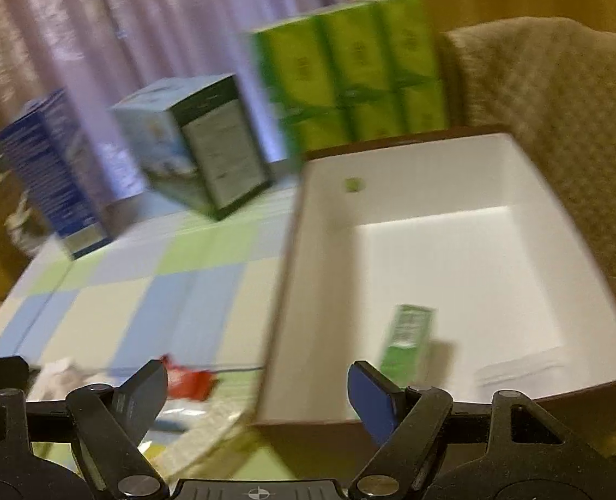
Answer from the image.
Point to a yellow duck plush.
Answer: No yellow duck plush visible
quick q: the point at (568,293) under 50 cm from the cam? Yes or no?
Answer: Yes
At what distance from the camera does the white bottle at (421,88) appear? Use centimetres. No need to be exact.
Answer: Not in view
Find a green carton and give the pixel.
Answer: (406,340)
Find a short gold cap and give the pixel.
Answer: Not in this picture
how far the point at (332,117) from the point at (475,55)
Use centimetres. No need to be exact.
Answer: Approximately 26 cm
